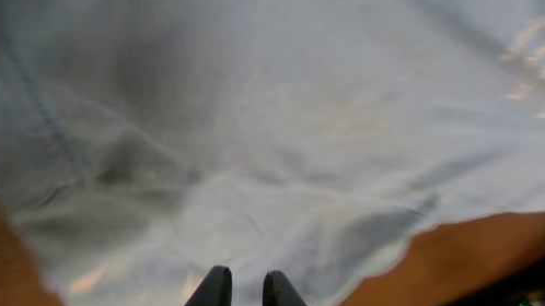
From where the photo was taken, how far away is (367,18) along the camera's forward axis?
13.0cm

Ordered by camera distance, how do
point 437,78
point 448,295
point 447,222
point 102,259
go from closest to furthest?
point 102,259 → point 437,78 → point 447,222 → point 448,295

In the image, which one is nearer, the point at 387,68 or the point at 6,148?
the point at 6,148

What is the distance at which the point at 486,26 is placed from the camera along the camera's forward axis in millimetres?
163

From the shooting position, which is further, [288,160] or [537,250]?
[537,250]

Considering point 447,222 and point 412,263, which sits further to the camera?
point 412,263

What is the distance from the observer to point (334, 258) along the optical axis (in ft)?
0.746

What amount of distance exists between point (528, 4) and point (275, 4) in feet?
0.422

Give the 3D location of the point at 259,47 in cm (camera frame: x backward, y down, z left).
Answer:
(-11.7, -3.5, 0.4)

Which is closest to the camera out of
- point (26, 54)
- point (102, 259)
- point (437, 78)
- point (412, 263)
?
point (26, 54)

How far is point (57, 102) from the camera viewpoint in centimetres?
9.7

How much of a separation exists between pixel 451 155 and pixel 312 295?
0.129 meters

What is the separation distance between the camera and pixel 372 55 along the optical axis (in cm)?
14.2

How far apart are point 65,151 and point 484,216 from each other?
0.323 m

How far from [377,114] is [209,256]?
4.11 inches

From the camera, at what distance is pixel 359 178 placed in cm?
19.0

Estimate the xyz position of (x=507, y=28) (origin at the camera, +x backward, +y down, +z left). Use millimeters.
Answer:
(-170, -57, -108)

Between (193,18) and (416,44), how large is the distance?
0.311 feet

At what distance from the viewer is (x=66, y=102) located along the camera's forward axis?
0.098 meters

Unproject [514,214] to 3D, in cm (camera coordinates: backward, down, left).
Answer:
(-34.3, 5.8, -22.6)

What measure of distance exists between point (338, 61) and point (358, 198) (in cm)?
9.1

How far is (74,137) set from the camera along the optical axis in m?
0.106

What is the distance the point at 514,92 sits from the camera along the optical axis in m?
0.208
